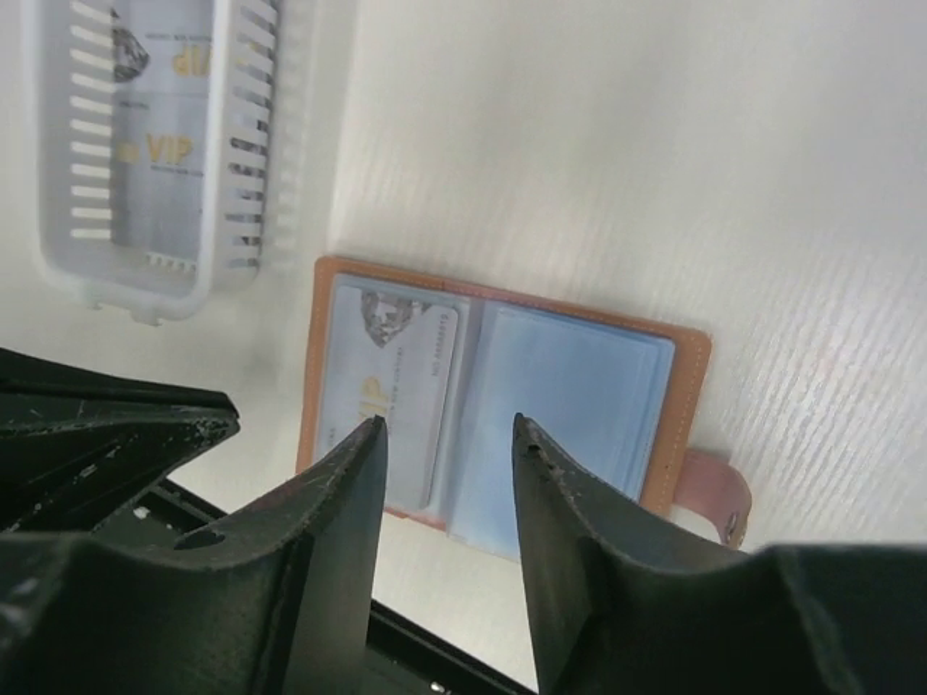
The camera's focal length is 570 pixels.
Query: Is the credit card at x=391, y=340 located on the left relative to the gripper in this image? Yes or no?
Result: yes
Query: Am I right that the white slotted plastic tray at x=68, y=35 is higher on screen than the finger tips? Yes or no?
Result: Yes.
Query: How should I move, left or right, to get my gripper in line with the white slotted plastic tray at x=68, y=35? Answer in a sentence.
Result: Relative to the gripper, the white slotted plastic tray is on the left.
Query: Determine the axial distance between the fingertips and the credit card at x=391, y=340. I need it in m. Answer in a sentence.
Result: The forward offset of the credit card at x=391, y=340 from the gripper's fingertips along the gripper's axis is 0.071 meters.
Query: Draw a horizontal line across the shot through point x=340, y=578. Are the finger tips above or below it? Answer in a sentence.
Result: In the shot, the finger tips are above point x=340, y=578.
